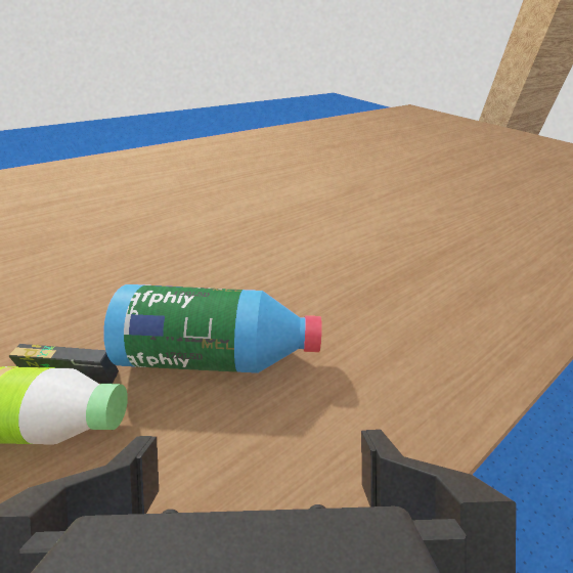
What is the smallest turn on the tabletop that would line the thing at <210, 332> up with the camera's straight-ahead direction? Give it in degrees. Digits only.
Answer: 89
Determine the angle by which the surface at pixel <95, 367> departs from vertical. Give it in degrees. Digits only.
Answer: 1
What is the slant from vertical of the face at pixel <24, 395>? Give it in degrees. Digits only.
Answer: 73
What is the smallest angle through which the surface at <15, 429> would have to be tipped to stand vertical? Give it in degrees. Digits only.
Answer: 23
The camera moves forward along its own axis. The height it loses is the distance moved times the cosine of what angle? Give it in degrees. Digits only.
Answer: 50
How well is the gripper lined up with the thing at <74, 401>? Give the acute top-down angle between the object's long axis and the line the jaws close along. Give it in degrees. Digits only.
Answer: 2
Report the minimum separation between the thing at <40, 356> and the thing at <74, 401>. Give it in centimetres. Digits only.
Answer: 1
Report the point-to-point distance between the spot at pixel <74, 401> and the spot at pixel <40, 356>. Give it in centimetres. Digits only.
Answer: 7
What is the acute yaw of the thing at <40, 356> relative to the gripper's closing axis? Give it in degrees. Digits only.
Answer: 6
